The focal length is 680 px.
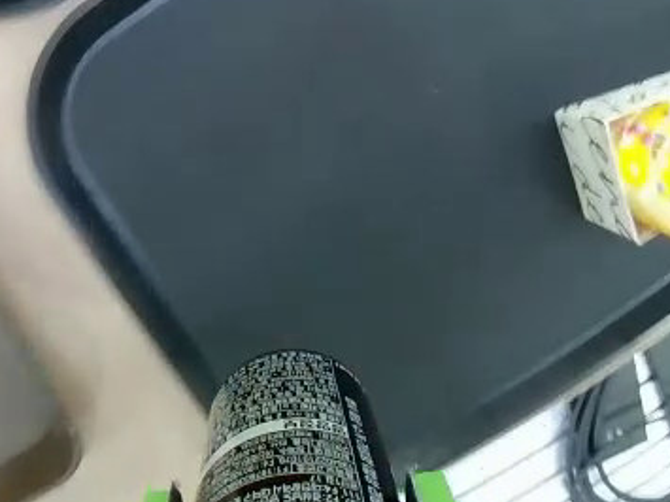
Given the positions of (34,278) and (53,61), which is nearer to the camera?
(53,61)

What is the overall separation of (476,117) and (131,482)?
244 mm

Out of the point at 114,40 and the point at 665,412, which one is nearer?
the point at 114,40

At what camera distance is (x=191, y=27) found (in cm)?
27.8

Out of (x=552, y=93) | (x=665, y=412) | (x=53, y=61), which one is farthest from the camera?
(x=665, y=412)

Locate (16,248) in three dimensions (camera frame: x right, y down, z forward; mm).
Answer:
(-147, -3, 293)

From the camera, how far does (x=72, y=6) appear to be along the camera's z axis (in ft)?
0.89

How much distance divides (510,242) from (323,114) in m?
0.10

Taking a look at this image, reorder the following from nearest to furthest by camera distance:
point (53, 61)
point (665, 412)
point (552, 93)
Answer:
point (53, 61) → point (552, 93) → point (665, 412)

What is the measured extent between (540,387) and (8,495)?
0.28 meters

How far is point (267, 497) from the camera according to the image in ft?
0.38

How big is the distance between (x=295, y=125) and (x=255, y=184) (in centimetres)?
3.1

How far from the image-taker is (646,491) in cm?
51.8

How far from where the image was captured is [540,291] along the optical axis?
1.041 ft

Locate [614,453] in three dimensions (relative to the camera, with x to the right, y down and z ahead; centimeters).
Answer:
(22.4, 15.3, 49.3)

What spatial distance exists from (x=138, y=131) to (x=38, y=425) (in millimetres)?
157

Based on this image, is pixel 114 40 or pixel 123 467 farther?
pixel 123 467

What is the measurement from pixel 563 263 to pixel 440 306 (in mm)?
63

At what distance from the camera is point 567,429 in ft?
1.63

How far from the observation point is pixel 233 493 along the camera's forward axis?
0.390 ft

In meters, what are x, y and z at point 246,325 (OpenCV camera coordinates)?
(-0.040, 0.034, 0.309)

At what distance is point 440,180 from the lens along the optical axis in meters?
0.30

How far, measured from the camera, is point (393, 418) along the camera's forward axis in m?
0.33
